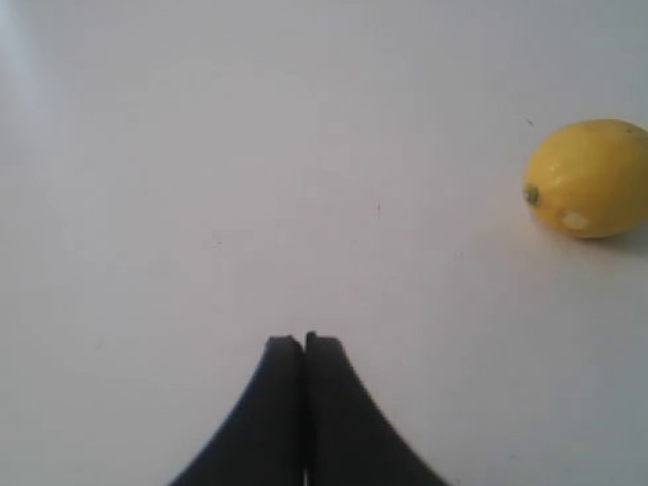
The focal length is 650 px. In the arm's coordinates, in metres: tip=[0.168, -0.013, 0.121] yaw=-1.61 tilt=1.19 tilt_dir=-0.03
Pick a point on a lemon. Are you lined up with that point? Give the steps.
Lemon: pixel (597, 178)
Going straight down, the gripper lands: below the picture
Gap right in the picture ≈ 0.130 m
Gap up in the picture ≈ 0.155 m
Picture right, in the arm's axes = (cos(yaw), sin(yaw)) = (cos(-1.61), sin(-1.61)) = (-0.039, -0.999)
Picture up, in the arm's axes = (-sin(yaw), cos(yaw)) = (0.999, -0.039)
Move = gap right × picture right + gap up × picture up = 0.130 × (-0.039, -0.999) + 0.155 × (0.999, -0.039) = (0.150, -0.136) m
Target = tip + move = (0.168, -0.013) + (0.150, -0.136) = (0.318, -0.149) m
Distance to move = √(0.150² + (-0.136)²) = 0.202 m
Lined up (within 0.02 m)? 0.202 ≥ 0.02, so no
